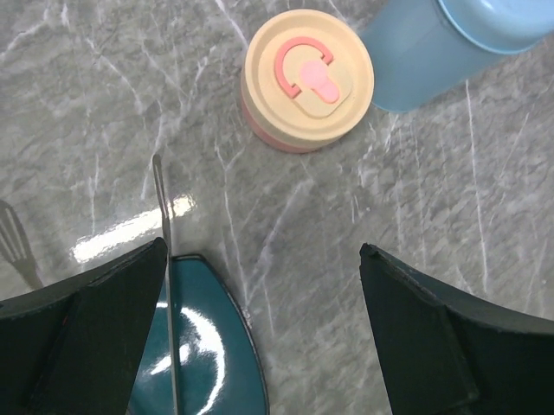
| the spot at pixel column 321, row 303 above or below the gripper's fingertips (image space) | below |
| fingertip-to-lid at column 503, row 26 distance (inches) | 9 |
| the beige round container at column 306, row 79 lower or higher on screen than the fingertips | higher |
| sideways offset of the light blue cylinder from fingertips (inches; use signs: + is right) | 5 |
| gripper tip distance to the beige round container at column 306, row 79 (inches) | 8 |
